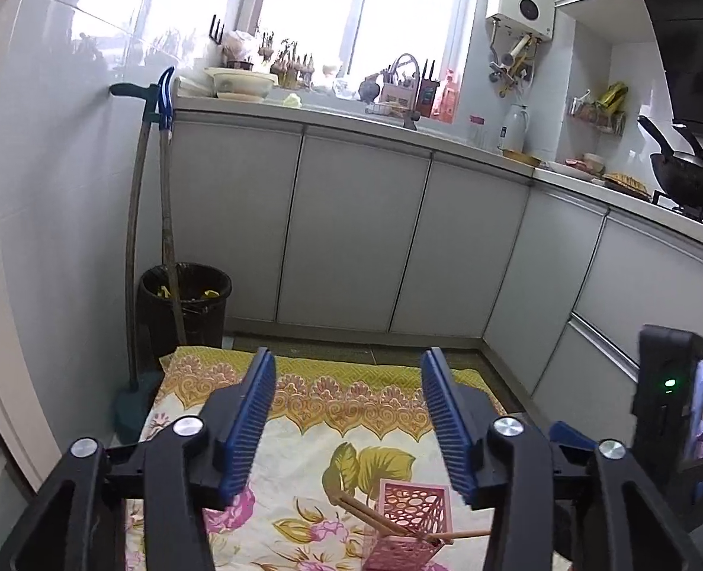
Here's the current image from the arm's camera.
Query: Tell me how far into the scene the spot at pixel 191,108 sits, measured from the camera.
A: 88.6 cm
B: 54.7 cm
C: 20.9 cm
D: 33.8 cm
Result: A: 88.6 cm
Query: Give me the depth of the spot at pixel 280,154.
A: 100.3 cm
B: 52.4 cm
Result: A: 100.3 cm
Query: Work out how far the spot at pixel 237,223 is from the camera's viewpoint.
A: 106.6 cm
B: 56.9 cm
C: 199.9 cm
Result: A: 106.6 cm
